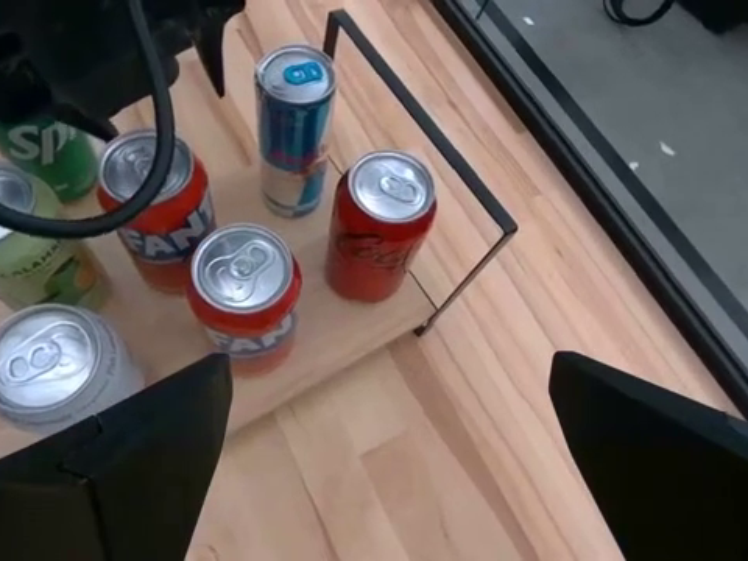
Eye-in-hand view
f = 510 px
**Horizontal alignment with the slim blue can near (295, 108) requires moving which way, left or right?**
left

**How much approach distance remains between the fingertips and the slim blue can near (295, 108)? Roughly is fine. Spell it out.**
two hundred forty-three millimetres

